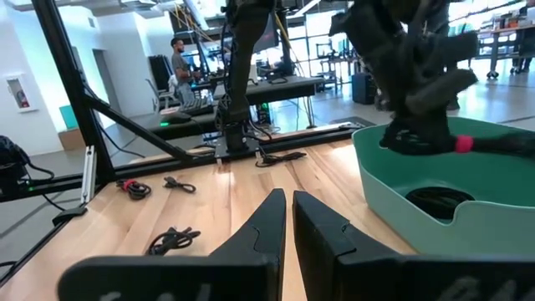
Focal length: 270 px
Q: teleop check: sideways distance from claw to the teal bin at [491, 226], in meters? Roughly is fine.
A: 0.18 meters to the right
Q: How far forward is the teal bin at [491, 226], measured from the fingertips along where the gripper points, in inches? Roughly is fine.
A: Roughly 4 inches
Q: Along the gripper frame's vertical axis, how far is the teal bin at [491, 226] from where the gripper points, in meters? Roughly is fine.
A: 0.08 meters down
